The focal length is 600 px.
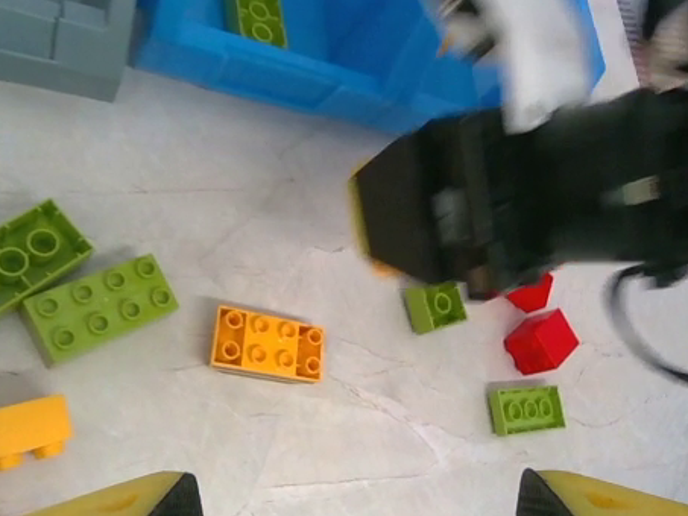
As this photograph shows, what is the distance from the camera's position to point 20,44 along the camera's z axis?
26.8cm

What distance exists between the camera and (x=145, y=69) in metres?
0.330

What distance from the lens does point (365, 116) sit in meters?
0.391

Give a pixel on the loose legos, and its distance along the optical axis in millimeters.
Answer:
[31, 284], 268 millimeters

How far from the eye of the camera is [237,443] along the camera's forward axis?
0.311m

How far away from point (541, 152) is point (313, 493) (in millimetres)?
223

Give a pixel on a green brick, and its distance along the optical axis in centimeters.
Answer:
(254,2), 38.5 centimeters

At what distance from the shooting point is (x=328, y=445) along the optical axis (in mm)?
338

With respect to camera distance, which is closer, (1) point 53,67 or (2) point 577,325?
(1) point 53,67

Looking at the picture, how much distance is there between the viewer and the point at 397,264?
0.241 m

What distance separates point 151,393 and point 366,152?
0.742ft

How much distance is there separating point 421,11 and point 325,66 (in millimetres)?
63

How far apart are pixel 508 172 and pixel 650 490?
1.332 feet

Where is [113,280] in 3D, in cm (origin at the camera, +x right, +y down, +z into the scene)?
(-11.0, 1.1, 28.6)

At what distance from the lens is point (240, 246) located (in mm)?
350

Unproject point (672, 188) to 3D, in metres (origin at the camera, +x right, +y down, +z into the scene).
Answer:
(0.096, -0.020, 0.172)

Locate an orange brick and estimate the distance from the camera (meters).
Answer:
(268, 342), 0.319 meters

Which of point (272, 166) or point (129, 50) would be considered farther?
point (272, 166)

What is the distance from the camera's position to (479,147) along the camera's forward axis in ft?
0.633

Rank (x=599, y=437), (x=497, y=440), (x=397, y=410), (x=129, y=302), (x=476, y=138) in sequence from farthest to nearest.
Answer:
(x=599, y=437) → (x=497, y=440) → (x=397, y=410) → (x=129, y=302) → (x=476, y=138)
